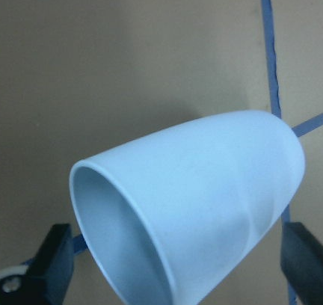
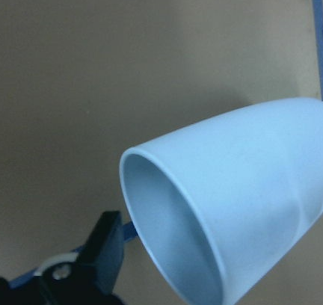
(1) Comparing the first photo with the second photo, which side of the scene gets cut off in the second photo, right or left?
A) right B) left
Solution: A)
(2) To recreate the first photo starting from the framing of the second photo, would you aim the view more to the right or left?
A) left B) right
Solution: B)
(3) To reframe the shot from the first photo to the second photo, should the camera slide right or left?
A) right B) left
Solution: B)
